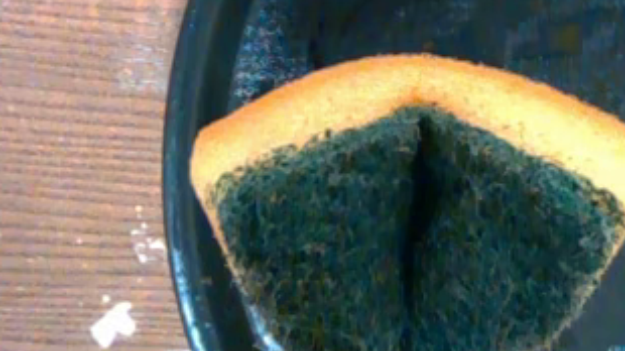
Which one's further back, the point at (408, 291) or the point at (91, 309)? the point at (91, 309)
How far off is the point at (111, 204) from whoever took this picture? 21.9 centimeters
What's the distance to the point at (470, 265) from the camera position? 6.8 centimeters
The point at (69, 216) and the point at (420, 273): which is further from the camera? the point at (69, 216)
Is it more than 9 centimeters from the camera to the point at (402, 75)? no
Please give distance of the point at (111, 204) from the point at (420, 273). 16.6 centimeters
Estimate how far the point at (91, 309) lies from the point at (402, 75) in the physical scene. 18.1 centimeters
